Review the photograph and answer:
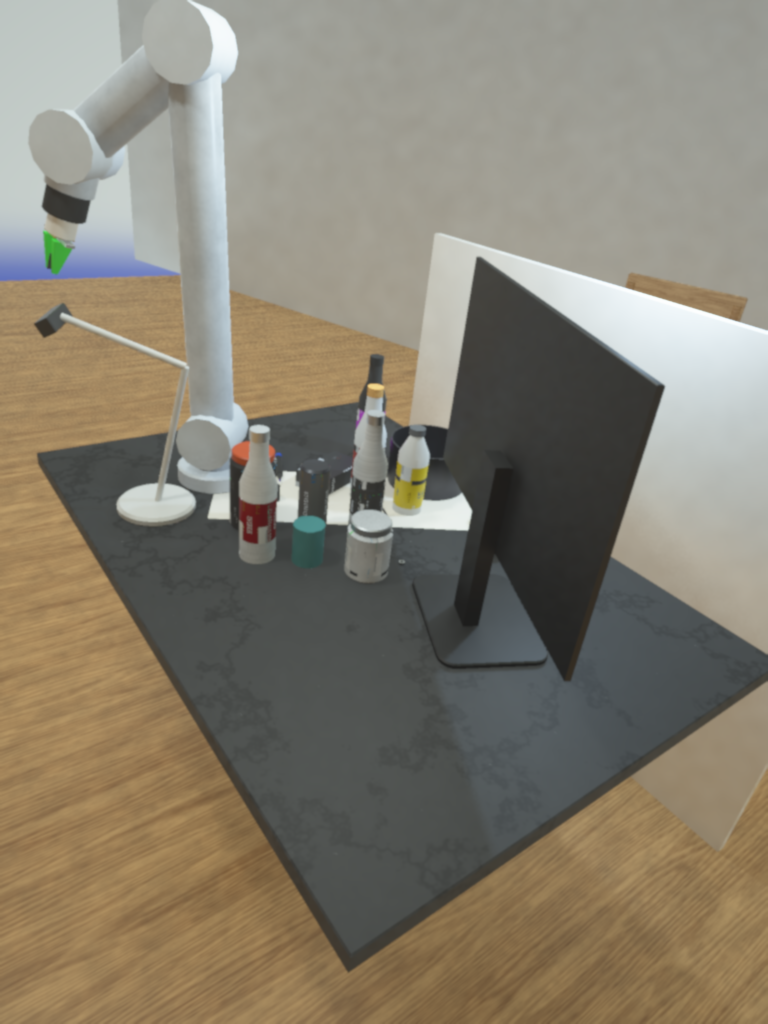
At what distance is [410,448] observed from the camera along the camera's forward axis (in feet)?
4.261

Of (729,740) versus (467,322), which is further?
(729,740)

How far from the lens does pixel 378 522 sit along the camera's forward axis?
1122mm

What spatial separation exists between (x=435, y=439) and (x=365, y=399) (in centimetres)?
17.8

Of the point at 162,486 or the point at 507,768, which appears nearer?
the point at 507,768

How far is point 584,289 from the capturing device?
1.442m

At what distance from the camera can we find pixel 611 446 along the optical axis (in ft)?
2.266

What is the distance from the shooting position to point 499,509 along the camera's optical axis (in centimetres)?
96.7

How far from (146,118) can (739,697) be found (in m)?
1.263

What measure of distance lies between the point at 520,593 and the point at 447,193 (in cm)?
352.5

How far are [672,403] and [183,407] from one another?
2.397 m

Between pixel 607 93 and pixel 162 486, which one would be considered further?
pixel 607 93

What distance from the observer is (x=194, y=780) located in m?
1.496

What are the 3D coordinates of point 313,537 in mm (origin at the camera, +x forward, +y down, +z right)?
(1142, 42, -115)

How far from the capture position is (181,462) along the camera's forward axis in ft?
4.512

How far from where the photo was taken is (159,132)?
507.4 cm

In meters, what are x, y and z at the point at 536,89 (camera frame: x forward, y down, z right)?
(3.426, -2.066, 0.746)
